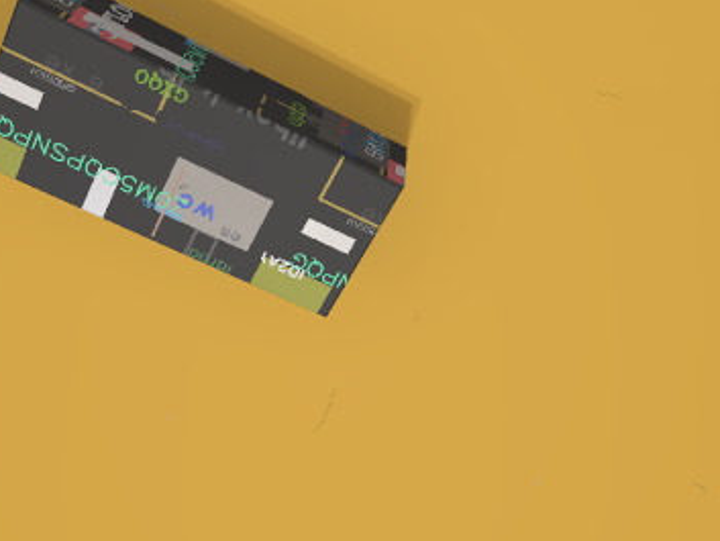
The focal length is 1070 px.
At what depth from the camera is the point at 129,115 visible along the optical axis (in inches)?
11.11

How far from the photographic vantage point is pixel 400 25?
11.46 inches

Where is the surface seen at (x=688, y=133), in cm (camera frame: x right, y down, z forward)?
(9.4, -3.9, 30.1)

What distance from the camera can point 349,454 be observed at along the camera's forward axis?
0.372m

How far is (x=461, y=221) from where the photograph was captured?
1.053 ft

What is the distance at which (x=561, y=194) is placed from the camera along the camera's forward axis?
12.36 inches

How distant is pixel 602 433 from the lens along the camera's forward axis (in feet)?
1.181

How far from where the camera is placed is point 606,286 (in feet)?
1.081

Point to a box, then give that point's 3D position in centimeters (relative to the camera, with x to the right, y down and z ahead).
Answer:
(182, 143), at (-4.6, -3.3, 28.5)

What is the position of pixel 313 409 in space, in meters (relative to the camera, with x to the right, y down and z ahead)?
(-0.016, 0.047, 0.362)

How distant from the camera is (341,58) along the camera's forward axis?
29.7 centimetres
